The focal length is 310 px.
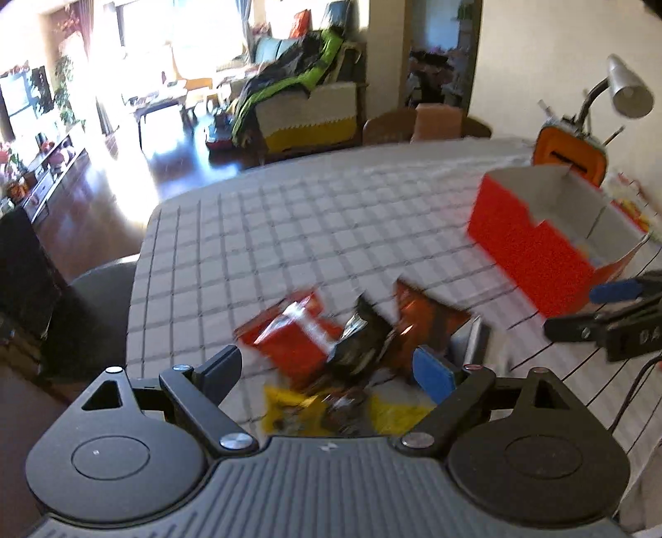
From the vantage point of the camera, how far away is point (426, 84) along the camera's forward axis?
285.2cm

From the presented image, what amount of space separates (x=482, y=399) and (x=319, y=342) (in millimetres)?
214

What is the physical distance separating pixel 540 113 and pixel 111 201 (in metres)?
2.876

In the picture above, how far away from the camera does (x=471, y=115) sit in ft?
3.884

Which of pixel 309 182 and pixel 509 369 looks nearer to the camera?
pixel 509 369

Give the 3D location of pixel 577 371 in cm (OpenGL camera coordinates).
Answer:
(29.9, -11.6, -27.1)

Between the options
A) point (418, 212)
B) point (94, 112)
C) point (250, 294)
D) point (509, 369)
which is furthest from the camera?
point (94, 112)

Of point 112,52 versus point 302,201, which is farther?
point 112,52

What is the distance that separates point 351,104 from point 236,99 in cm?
93.9

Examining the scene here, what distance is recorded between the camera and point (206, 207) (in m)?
0.495

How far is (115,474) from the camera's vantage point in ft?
0.131

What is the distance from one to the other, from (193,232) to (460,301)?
0.396 metres

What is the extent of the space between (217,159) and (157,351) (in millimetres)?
2404

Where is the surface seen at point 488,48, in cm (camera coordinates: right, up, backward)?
(67.2, 95.4, -91.5)

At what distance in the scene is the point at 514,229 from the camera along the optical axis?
0.343m

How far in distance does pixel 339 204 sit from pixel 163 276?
0.288m

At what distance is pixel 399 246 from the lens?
16.55 inches

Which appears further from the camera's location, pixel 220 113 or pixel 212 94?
pixel 212 94

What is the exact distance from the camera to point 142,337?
0.316 m

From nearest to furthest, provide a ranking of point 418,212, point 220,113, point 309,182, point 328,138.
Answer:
point 418,212, point 309,182, point 328,138, point 220,113

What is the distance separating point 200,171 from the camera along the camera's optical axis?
2.255 meters

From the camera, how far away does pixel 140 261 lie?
407mm

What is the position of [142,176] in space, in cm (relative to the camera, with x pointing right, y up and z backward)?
(-166.0, 87.9, -230.5)
